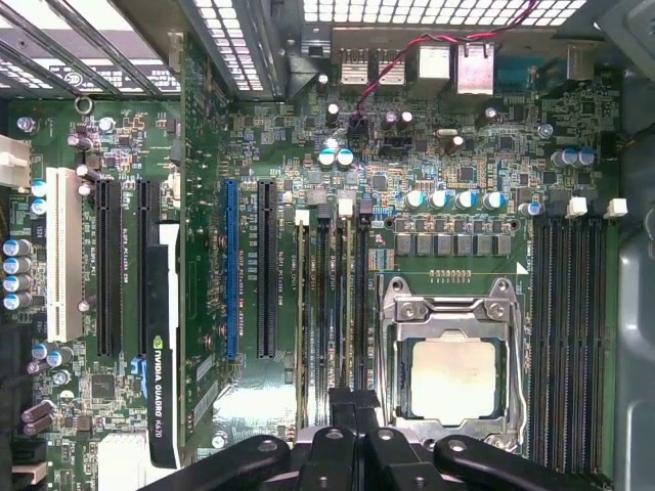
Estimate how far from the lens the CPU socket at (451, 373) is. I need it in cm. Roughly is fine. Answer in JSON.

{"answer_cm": 21}

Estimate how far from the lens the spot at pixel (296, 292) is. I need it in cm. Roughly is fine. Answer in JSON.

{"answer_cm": 21}

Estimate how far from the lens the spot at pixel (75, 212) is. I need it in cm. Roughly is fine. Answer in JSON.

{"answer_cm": 20}

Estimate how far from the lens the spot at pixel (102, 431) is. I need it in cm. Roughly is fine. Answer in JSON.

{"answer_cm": 21}

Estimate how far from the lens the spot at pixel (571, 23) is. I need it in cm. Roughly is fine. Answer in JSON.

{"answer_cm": 17}

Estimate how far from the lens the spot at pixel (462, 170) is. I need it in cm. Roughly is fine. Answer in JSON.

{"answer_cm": 21}

